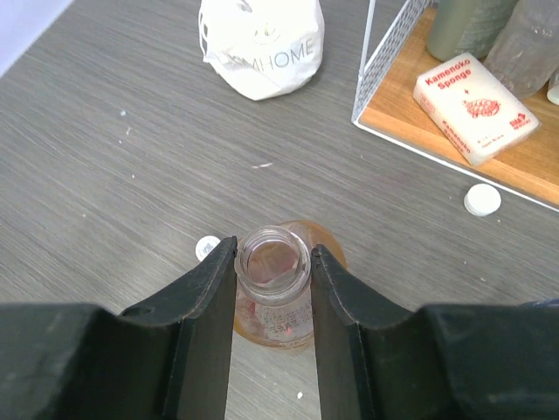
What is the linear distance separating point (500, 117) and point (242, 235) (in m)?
0.29

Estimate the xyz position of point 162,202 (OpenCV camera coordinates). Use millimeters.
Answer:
(-137, -8, 394)

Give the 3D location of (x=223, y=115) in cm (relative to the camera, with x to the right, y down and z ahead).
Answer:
(-7.2, -11.6, 42.5)

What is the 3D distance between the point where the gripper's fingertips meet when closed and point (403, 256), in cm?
23.2

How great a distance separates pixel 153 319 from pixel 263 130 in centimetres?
36.3

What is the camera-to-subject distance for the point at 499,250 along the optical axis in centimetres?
33.3

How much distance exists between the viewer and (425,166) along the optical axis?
0.37m

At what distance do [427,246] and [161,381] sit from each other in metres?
0.33

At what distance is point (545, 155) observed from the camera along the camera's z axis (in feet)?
1.13

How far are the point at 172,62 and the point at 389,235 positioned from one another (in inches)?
14.32

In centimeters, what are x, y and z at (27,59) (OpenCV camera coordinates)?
(-37.5, -22.1, 50.2)

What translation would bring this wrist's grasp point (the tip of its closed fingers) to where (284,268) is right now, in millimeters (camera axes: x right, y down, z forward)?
(4, 8, 0)

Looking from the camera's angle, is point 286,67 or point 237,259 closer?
point 237,259

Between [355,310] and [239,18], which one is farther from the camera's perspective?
[239,18]

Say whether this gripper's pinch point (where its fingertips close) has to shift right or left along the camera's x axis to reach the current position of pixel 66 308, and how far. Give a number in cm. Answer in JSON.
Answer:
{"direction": "left", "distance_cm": 2.0}

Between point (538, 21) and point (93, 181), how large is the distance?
486 millimetres

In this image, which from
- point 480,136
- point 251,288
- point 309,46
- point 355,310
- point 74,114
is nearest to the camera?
point 355,310

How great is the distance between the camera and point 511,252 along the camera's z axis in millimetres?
330

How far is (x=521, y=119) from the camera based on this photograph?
33.1 centimetres

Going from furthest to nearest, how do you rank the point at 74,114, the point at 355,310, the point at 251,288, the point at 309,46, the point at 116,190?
the point at 74,114, the point at 116,190, the point at 309,46, the point at 251,288, the point at 355,310

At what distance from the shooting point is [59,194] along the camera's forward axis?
1.361 feet

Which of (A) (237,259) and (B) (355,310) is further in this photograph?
(A) (237,259)

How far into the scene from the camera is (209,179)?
397mm

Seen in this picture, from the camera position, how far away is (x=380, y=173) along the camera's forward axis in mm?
374

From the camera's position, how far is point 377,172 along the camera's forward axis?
0.38 m

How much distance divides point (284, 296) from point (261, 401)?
0.22 meters

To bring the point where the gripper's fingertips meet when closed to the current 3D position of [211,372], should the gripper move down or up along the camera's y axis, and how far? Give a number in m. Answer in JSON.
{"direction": "down", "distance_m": 0.025}
